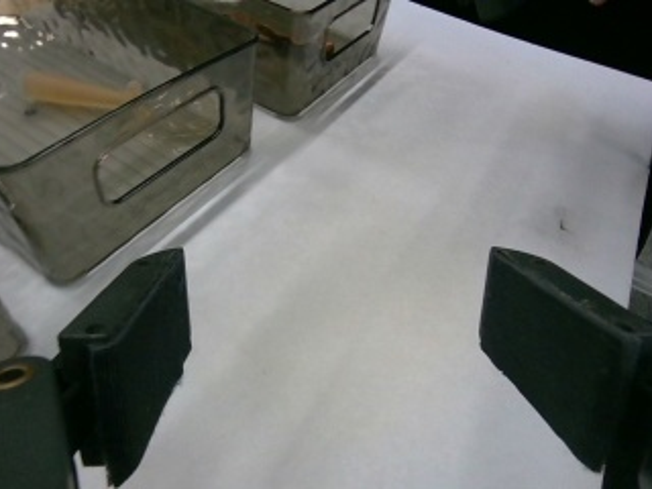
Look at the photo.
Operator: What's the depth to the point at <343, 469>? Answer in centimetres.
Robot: 17.8 cm
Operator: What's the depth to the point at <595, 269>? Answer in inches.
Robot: 10.7 in
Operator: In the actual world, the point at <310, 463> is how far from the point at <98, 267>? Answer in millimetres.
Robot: 139 mm
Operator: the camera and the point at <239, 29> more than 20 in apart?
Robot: nope
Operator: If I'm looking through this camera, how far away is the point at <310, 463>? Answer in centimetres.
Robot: 17.7 cm
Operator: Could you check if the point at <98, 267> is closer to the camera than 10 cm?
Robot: nope
